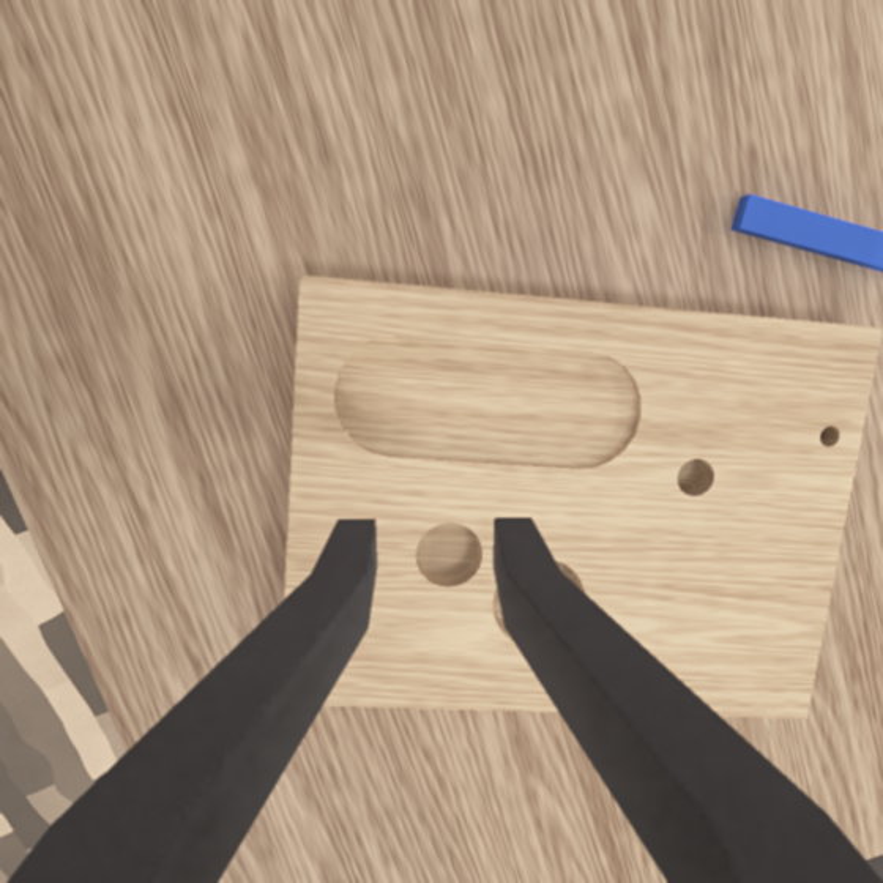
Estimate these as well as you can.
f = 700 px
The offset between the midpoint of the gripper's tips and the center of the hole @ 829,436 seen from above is 0.13 m.
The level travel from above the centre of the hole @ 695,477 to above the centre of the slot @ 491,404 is 0.07 m.
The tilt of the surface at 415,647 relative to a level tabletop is 0 deg.
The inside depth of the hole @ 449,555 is 0.01 m.
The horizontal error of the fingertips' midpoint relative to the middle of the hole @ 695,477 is 0.09 m.
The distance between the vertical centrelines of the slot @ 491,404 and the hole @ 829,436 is 0.11 m.
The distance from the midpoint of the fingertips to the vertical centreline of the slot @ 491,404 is 0.03 m.
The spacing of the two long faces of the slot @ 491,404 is 0.04 m.
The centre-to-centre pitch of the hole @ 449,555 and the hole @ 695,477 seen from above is 0.08 m.
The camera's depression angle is 78 deg.
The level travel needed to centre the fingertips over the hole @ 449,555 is 0.03 m.
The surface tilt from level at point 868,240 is 0 deg.
